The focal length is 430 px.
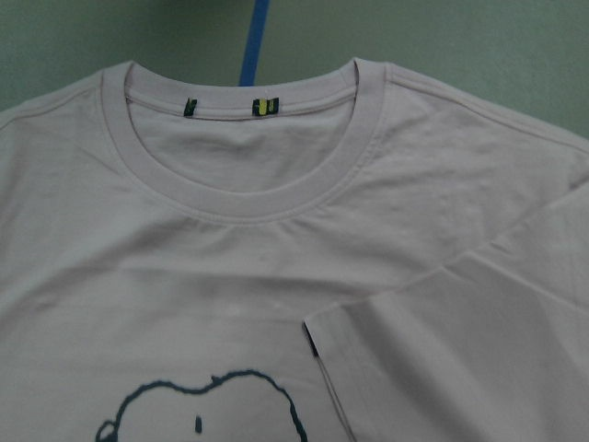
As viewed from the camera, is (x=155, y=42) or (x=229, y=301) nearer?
(x=229, y=301)

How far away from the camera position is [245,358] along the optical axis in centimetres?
23.8

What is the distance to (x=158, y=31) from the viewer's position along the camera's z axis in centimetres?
30.2

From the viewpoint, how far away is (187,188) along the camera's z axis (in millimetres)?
267

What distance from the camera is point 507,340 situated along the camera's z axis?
0.729ft

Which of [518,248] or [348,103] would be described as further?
[348,103]

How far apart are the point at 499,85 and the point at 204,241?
20.3 centimetres

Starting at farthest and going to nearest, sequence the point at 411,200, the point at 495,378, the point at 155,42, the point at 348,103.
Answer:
the point at 155,42
the point at 348,103
the point at 411,200
the point at 495,378

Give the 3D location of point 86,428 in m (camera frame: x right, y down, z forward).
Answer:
(-0.118, 0.118, 0.239)

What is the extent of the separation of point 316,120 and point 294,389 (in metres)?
0.160

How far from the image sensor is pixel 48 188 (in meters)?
0.280

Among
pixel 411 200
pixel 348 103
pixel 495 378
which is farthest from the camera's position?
pixel 348 103

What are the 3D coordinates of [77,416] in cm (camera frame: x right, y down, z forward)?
(-12.4, 11.2, 24.1)

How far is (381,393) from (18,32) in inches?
14.01

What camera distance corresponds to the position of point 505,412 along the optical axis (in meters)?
0.213

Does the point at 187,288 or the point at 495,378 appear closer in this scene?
the point at 495,378

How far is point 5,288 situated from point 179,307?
11.6 centimetres

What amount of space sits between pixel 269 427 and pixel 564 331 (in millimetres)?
163

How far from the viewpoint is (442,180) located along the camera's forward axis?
24.8 centimetres

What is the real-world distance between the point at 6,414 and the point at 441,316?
0.831ft

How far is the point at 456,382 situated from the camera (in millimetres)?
220

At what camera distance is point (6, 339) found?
256 millimetres

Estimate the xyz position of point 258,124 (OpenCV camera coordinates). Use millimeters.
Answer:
(-24, -60, 271)
